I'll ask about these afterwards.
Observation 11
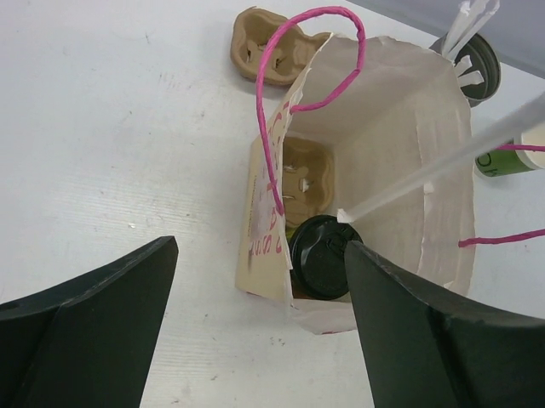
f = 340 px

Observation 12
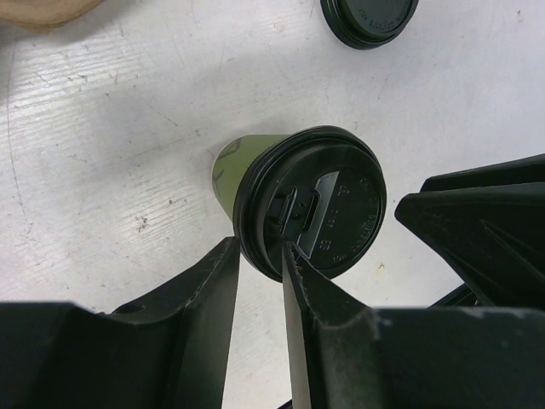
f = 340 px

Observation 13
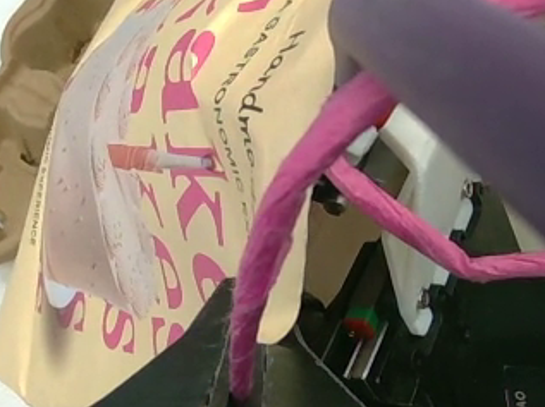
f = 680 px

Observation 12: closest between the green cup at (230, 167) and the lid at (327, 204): lid
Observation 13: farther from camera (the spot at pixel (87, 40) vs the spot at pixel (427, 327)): spot at pixel (87, 40)
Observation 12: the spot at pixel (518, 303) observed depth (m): 0.125
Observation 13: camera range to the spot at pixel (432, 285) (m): 0.176
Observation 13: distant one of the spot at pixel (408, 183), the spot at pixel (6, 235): spot at pixel (6, 235)
